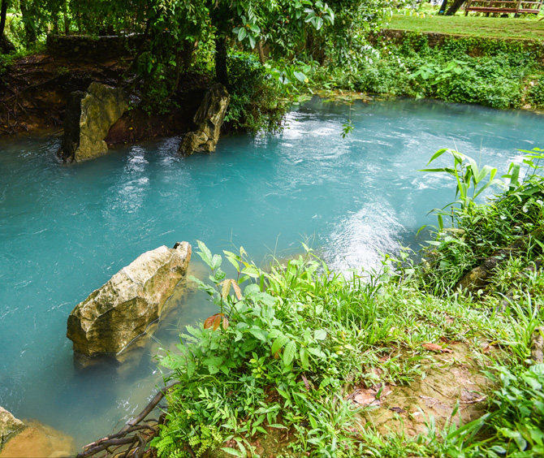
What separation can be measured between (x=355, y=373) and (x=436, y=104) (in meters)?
13.2

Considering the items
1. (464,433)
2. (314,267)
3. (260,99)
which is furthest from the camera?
(260,99)

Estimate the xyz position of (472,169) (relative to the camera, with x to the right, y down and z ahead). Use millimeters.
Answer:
(2399, -712, 4094)

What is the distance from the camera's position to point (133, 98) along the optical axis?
7.39m

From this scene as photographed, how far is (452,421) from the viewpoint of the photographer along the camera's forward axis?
5.60 ft

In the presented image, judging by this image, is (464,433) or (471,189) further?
(471,189)

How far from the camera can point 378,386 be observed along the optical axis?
2.01 meters

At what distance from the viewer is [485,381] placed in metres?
1.89

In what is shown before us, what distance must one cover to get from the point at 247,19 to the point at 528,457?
502 cm

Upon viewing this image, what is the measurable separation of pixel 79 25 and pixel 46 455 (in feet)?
31.7

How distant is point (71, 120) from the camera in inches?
251

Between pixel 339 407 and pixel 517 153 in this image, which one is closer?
pixel 339 407

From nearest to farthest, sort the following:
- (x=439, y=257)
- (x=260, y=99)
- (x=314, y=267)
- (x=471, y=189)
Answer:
(x=314, y=267), (x=439, y=257), (x=471, y=189), (x=260, y=99)

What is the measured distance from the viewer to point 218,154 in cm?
738

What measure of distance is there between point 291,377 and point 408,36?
58.4 ft

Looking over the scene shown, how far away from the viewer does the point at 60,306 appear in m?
3.56

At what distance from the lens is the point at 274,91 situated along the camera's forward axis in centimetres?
764

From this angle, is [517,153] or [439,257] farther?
[517,153]

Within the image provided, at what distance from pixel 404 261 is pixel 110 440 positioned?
3.51 metres

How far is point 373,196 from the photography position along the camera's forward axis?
239 inches

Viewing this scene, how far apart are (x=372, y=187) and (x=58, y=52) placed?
26.2ft

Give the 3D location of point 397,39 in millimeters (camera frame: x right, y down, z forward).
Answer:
(5818, -8792, 15906)

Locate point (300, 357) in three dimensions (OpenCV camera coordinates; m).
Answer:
(0.16, 0.75, 2.01)
